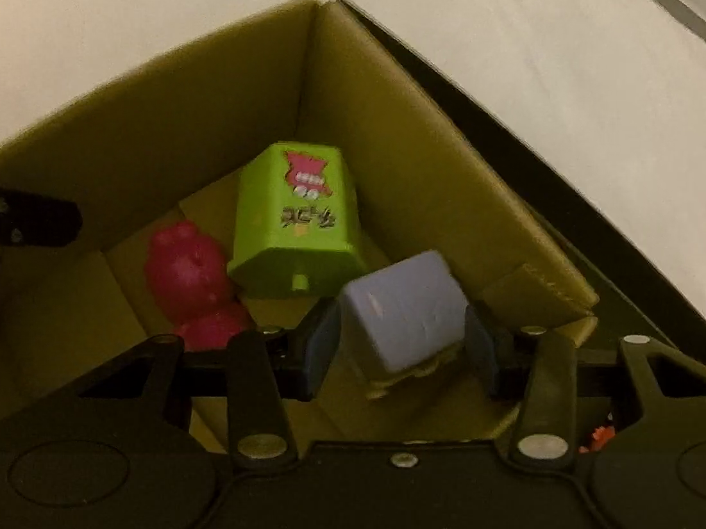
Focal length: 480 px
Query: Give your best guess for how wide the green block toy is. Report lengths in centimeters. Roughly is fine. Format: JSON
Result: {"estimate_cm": 5}
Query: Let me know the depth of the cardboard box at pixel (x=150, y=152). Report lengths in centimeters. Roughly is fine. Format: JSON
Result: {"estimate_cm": 18}
